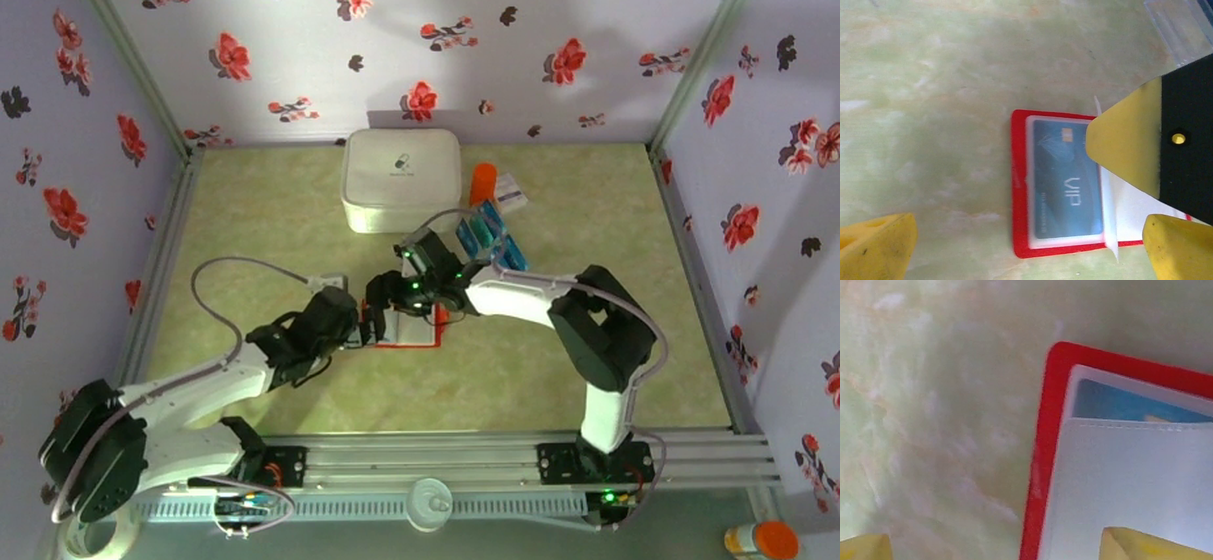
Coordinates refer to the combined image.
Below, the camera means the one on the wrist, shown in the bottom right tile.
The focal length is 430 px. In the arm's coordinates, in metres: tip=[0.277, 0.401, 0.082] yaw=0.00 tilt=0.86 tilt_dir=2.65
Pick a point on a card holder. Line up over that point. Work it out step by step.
Card holder: pixel (1042, 450)
Going straight down, the gripper lands at: (1126, 488)
Error right in the image ≈ -0.036 m
Error up in the image ≈ 0.006 m
Image right, in the arm's axes = (cos(yaw), sin(yaw)) = (cos(0.00), sin(0.00)) = (1.000, 0.000)
Image up, in the arm's axes = (-sin(yaw), cos(yaw)) = (0.000, 1.000)
Move = error right · image right + error up · image up = -0.036 · (1.000, 0.000) + 0.006 · (0.000, 1.000) = (-0.036, 0.006) m
Target = tip + move = (0.277, 0.401) + (-0.036, 0.006) = (0.241, 0.407) m
Length of the move = √((-0.036)² + 0.006²) = 0.036 m
Lined up before moving (within 0.02 m)? 0.036 ≥ 0.02, so no
